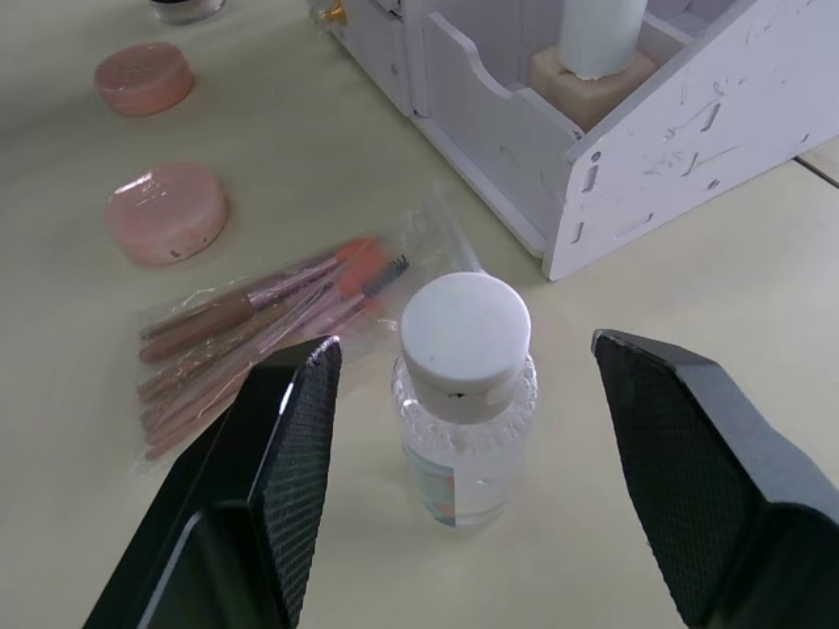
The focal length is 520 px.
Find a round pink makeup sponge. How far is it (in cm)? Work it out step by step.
Pixel: (167, 215)
Edge pixels: (119, 243), (219, 183)
Apparent span = sqrt((219 - 119)^2 + (243 - 183)^2) = 117 px
Physical span ≈ 5.3 cm
Distance from the camera = focal length * physical span / apparent span = 520 * 5.3 / 117 = 23.6 cm
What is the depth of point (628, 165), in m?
0.177
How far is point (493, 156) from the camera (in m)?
0.215
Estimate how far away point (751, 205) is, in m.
0.230
